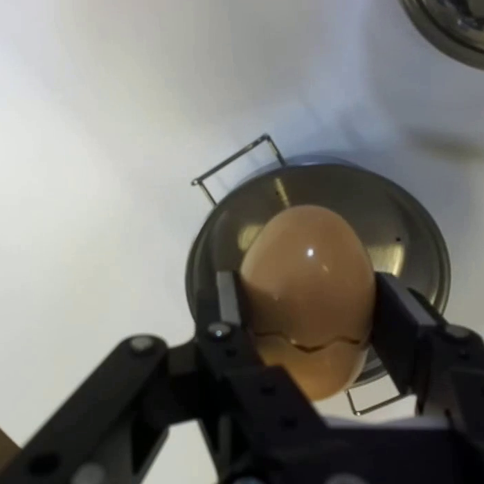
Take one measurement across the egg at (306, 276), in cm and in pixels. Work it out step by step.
Real span ~ 6.1 cm
Edge pixels: (294, 206), (329, 397)
Span in pixels = sqrt((329 - 294)**2 + (397 - 206)**2) = 194 px
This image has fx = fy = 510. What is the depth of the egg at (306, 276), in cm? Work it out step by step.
Depth = focal length * real span / span in pixels = 510 * 6.1 / 194 = 16.0 cm
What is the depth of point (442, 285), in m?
0.193
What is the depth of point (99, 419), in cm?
9.5
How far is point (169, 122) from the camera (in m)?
0.225
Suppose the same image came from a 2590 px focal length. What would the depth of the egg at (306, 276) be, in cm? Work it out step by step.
Depth = focal length * real span / span in pixels = 2590 * 6.1 / 194 = 81.4 cm
